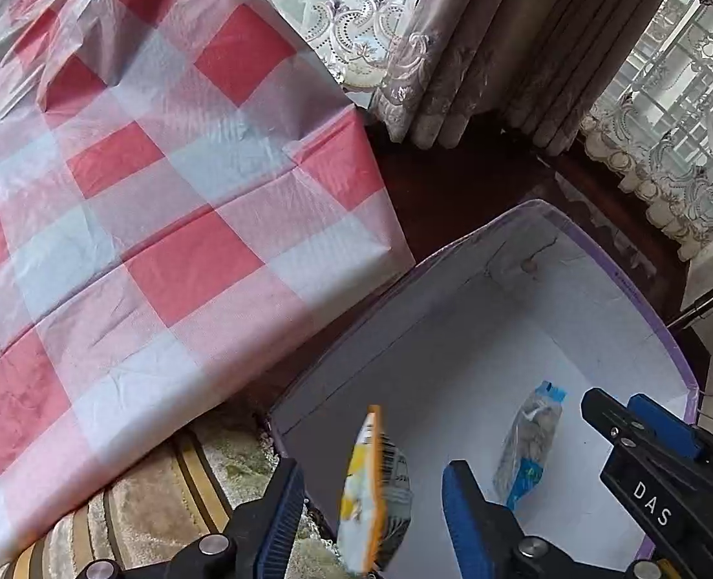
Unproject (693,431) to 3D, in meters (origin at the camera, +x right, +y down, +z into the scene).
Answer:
(0.176, 0.063, 0.142)

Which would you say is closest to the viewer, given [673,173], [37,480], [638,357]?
[37,480]

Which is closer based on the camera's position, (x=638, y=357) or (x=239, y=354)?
(x=239, y=354)

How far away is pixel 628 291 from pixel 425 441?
233 mm

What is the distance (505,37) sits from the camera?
2.869 ft

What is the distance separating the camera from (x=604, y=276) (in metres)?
0.320

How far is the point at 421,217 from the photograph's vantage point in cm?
119.0

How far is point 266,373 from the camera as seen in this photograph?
7.25 inches

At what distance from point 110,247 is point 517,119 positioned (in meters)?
1.605

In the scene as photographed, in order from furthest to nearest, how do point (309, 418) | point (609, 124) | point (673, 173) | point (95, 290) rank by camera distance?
point (609, 124)
point (673, 173)
point (309, 418)
point (95, 290)

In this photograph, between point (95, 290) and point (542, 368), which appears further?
point (542, 368)

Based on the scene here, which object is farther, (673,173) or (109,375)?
(673,173)

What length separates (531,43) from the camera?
1.161 m

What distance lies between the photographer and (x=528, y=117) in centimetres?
138.1

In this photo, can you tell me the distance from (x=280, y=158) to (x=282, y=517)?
203 millimetres

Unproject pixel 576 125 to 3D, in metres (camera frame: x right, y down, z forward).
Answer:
(0.819, -0.677, 1.281)

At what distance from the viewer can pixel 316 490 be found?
26.0cm

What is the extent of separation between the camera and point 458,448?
29.5 centimetres

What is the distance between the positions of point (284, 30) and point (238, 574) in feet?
0.908

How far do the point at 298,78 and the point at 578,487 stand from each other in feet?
1.336

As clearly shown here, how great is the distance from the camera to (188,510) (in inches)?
4.54

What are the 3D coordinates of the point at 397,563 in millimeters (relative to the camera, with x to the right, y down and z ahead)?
(29, 200, 242)

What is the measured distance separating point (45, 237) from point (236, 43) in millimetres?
165
